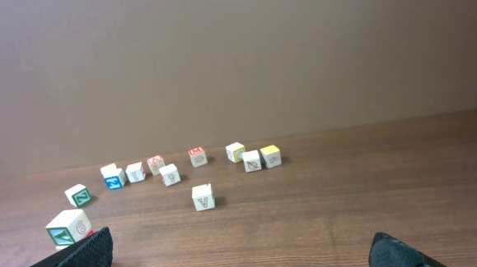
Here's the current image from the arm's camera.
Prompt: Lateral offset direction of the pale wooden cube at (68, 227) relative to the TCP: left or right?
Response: Left.

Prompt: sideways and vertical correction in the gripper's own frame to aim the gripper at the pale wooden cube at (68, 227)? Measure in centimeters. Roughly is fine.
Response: 20 centimeters to the left, 14 centimeters down.

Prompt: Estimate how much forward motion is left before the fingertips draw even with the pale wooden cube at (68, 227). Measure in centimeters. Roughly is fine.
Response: ~16 centimeters.

